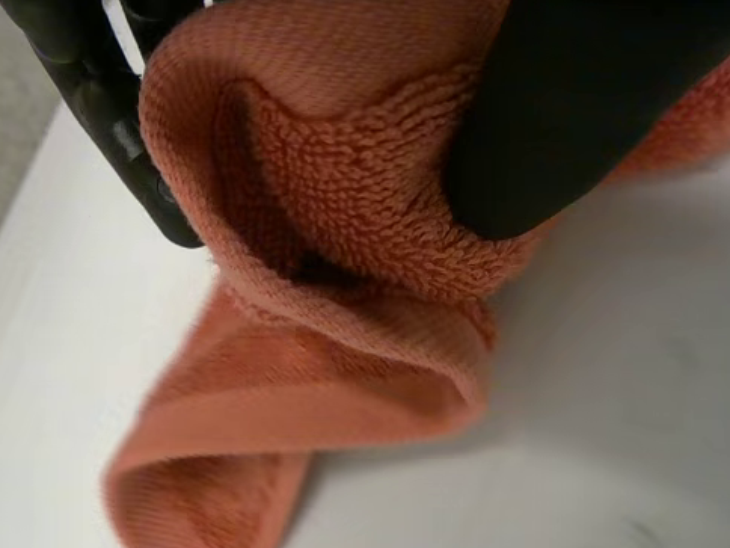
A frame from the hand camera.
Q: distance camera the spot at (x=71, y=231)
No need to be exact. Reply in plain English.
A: 38 centimeters, roughly.
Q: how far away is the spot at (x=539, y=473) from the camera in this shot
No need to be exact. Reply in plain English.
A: I'd estimate 12 centimeters.
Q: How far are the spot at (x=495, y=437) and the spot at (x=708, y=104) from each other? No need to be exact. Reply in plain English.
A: That's roughly 8 centimeters.
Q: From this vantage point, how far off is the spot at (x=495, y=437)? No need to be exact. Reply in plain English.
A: Looks like 13 centimeters.
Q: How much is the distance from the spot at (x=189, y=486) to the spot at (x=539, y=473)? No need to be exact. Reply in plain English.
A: Just about 9 centimeters.
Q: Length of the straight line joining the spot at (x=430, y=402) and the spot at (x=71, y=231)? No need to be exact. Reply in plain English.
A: The distance is about 33 centimeters.
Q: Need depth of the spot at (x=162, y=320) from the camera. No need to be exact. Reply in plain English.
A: Looks like 25 centimeters.
